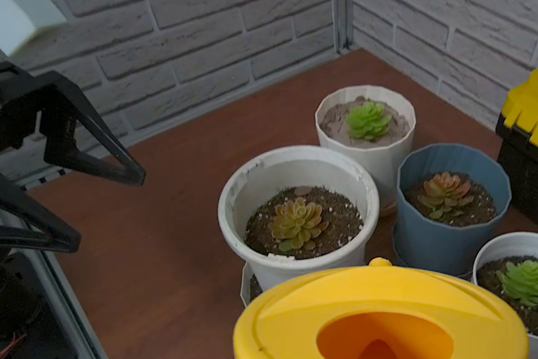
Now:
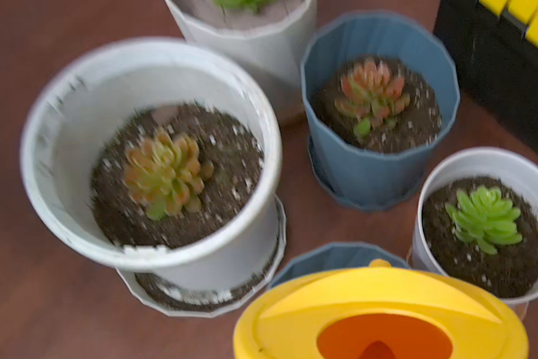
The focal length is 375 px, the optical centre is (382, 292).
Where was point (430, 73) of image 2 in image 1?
[490, 186]
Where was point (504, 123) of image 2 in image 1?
out of view
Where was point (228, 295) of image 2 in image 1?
hidden
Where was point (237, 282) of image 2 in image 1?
hidden
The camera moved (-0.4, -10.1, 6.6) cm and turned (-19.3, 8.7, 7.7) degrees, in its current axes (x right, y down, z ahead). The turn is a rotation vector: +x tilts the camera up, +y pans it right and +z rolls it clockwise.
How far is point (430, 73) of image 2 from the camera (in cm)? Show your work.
Match in image 1: (490, 186)
Lens distortion: small, but non-square pixels can throw off triangulation
Depth ≈ 35.6 cm
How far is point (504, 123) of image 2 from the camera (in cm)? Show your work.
Match in image 1: out of view, so can't triangulate
Depth ≈ 46.8 cm
